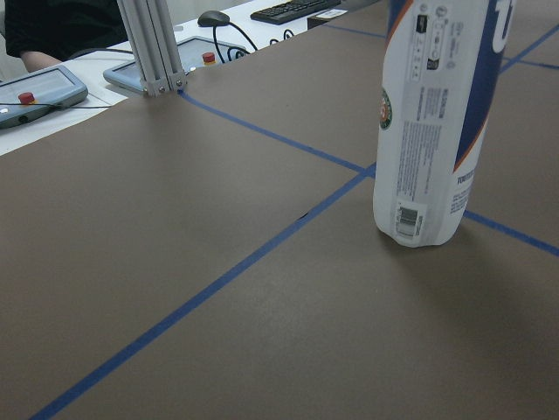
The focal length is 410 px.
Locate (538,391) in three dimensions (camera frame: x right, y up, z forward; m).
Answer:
(0.157, -0.109, 0.244)

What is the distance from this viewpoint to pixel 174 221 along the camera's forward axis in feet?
1.31

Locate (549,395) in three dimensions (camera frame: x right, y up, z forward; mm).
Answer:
(162, -110, 242)

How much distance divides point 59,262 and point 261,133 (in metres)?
0.28

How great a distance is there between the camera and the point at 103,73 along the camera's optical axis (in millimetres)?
967

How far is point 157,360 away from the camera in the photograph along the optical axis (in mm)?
284

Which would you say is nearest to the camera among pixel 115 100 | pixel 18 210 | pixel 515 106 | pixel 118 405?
pixel 118 405

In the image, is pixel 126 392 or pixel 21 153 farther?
pixel 21 153

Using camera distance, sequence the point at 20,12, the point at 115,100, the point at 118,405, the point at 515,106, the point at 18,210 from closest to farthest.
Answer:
the point at 118,405 → the point at 18,210 → the point at 515,106 → the point at 115,100 → the point at 20,12

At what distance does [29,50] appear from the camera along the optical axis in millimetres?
1380

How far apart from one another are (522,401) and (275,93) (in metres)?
0.50

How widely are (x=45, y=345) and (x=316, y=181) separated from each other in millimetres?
282

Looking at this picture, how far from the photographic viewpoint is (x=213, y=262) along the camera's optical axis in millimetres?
353

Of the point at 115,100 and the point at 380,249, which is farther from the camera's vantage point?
the point at 115,100

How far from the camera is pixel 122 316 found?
1.037 ft

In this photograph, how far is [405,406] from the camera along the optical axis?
244mm

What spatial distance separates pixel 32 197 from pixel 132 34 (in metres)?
0.27

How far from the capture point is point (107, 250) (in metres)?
0.38

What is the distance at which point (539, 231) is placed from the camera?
13.62 inches

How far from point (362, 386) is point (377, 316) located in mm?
55

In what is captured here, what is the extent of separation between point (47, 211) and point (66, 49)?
4.129 ft

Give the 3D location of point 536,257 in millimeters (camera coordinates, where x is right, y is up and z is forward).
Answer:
(206, -37, 323)
